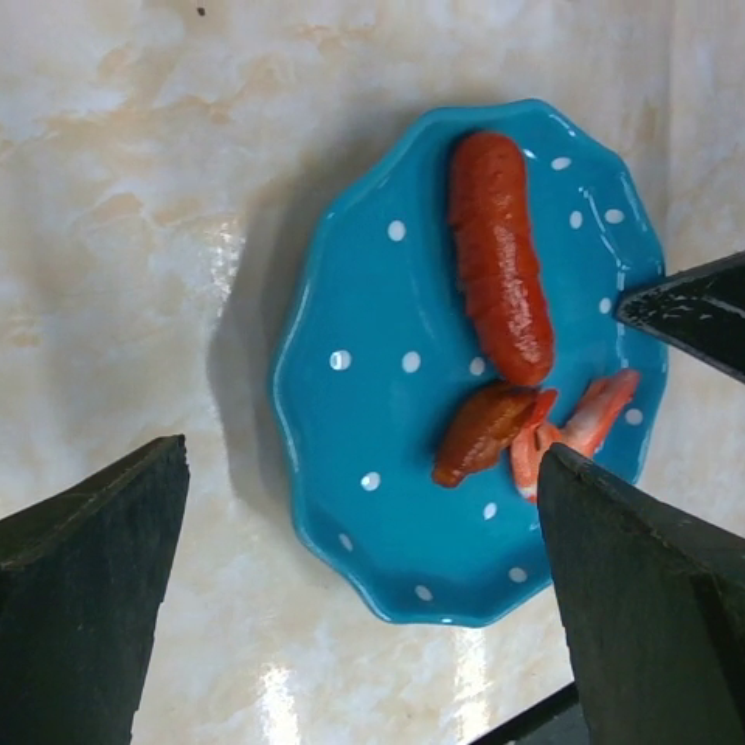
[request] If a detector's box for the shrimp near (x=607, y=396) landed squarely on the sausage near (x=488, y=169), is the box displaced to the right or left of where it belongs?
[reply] Left.
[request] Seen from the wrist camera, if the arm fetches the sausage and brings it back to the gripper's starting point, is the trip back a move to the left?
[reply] Yes.
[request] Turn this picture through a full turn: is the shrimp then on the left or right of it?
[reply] Right.
